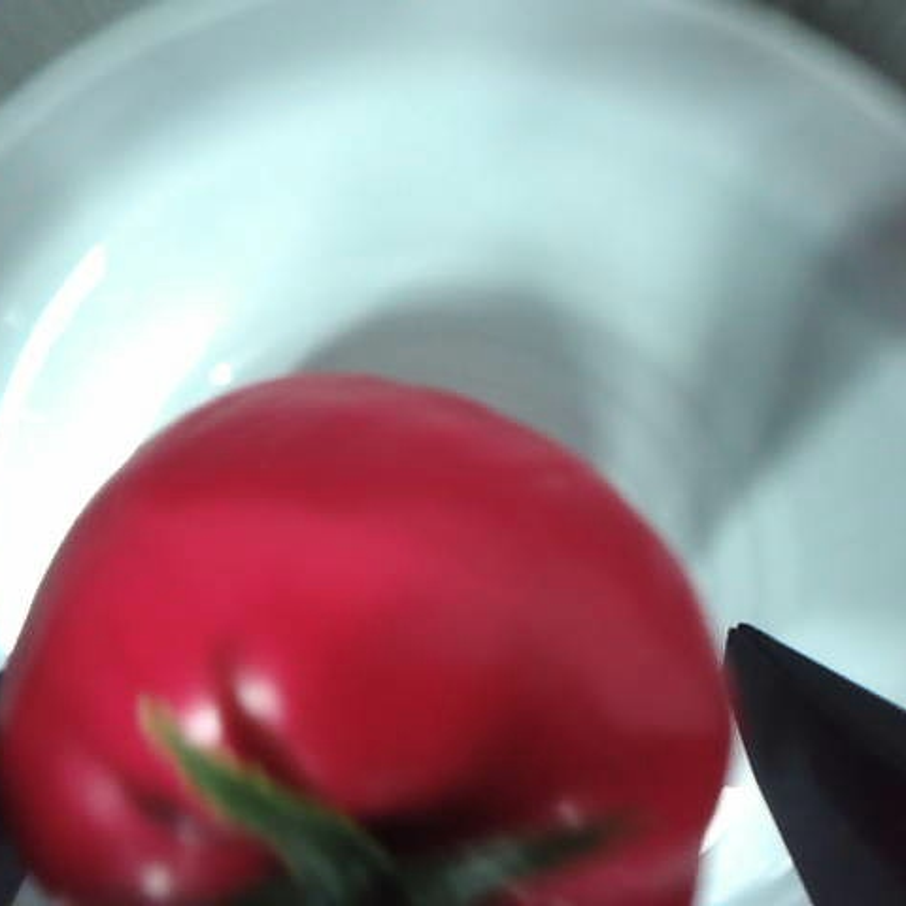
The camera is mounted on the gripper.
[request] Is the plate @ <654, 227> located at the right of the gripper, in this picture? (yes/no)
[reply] Yes
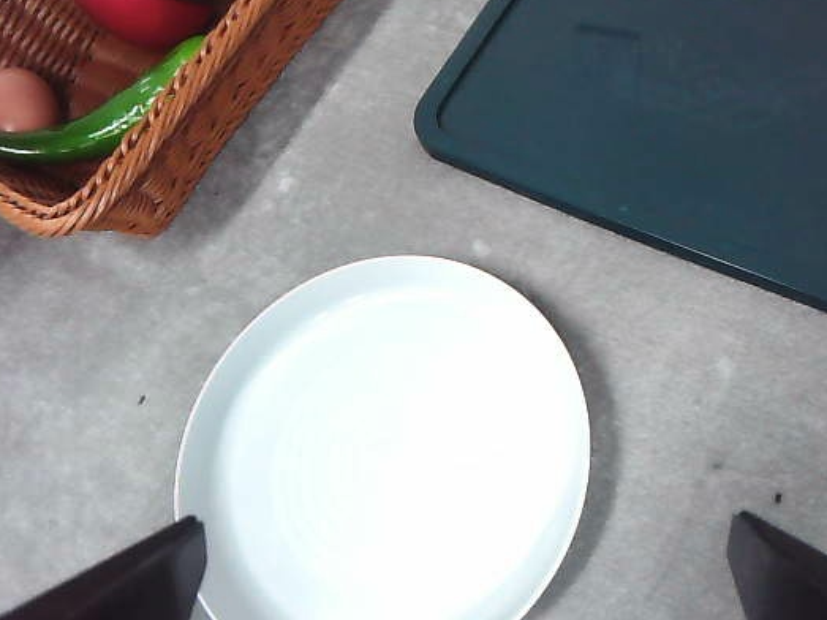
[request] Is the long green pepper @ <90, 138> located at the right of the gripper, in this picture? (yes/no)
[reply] No
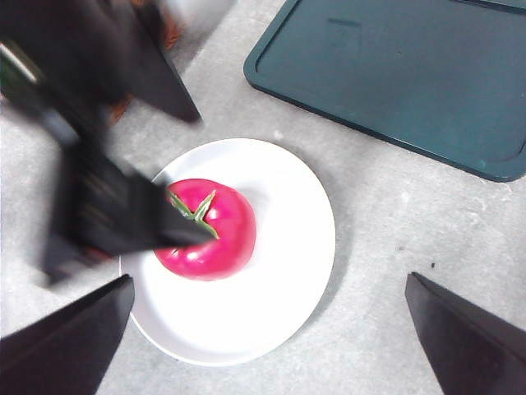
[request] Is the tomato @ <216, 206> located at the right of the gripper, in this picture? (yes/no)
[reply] No
